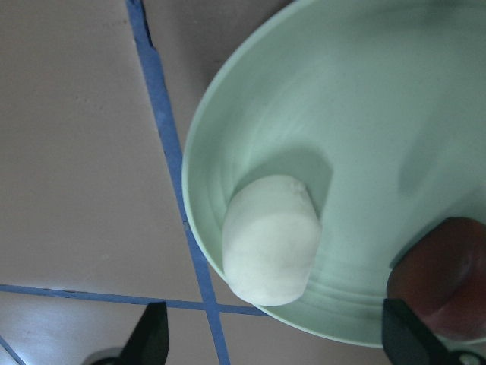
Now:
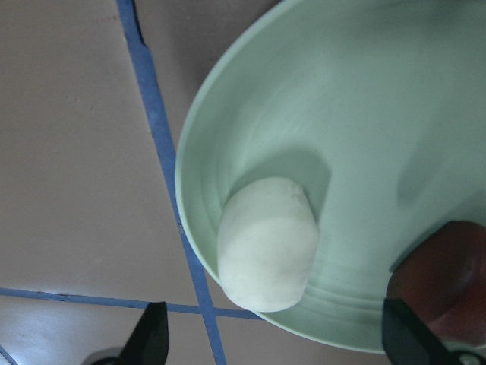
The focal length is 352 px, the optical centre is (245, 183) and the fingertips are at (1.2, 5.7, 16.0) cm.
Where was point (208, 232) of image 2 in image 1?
[213, 228]
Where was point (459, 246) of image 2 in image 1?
[457, 241]
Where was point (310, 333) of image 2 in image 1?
[312, 328]
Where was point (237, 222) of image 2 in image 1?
[241, 218]
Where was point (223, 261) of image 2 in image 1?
[228, 256]
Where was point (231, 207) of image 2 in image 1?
[235, 204]
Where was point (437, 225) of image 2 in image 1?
[436, 221]
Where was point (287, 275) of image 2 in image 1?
[289, 269]
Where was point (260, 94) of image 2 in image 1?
[264, 95]
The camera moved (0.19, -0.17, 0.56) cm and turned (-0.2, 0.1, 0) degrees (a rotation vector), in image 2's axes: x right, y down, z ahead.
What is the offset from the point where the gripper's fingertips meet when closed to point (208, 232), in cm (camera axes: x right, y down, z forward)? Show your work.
Same point in image 1: (213, 228)
Lens distortion: small
Without the rotation = (213, 228) rotated by (0.2, -0.1, 0) degrees = (212, 227)
Shift in y = 227 - 232 = -5 px, too small to triangulate
Depth ≈ 17.9 cm
Right of the camera = (x - centre x) * depth / focal length = (208 - 245) * 17.9 / 352 = -1.9 cm
Down from the camera = (y - centre y) * depth / focal length = (232 - 183) * 17.9 / 352 = 2.5 cm
Offset = (right, down, depth) - fingertips = (-1.9, 2.5, 17.9) - (1.2, 5.7, 16.0) = (-3.1, -3.2, 1.9) cm
Between the fingers? no
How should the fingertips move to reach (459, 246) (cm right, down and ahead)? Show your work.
Same point in image 1: (457, 241)
Lens distortion: small
Without the rotation = (457, 241) rotated by (0.2, -0.1, 0) degrees = (456, 240)
Shift in y = 240 - 246 = -6 px, too small to triangulate
Depth ≈ 15.8 cm
Right of the camera = (x - centre x) * depth / focal length = (459 - 245) * 15.8 / 352 = 9.6 cm
Down from the camera = (y - centre y) * depth / focal length = (246 - 183) * 15.8 / 352 = 2.8 cm
Offset = (right, down, depth) - fingertips = (9.6, 2.8, 15.8) - (1.2, 5.7, 16.0) = (8.4, -2.9, -0.2) cm
Between the fingers? no
